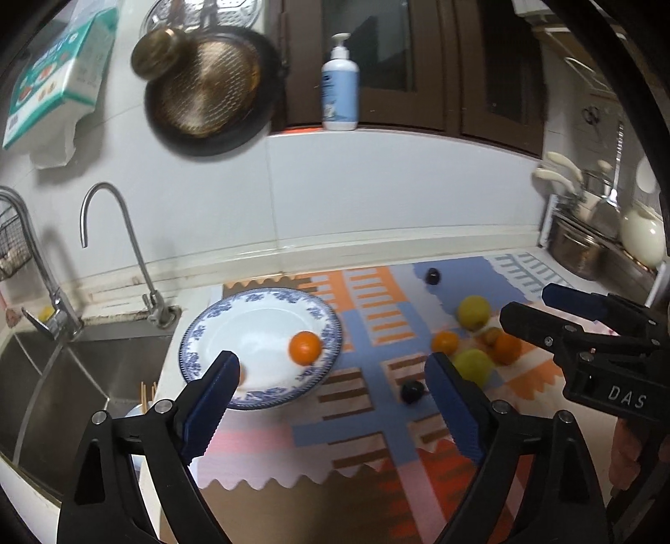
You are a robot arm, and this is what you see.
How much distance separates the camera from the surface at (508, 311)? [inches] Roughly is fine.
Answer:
Somewhere near 5in.
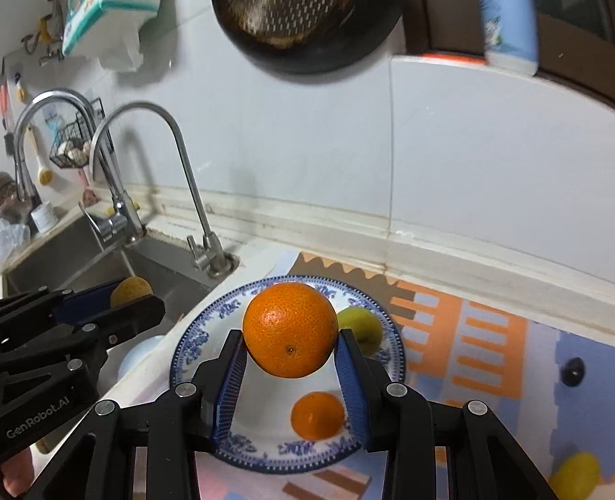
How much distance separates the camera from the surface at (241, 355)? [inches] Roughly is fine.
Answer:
Somewhere near 4in.
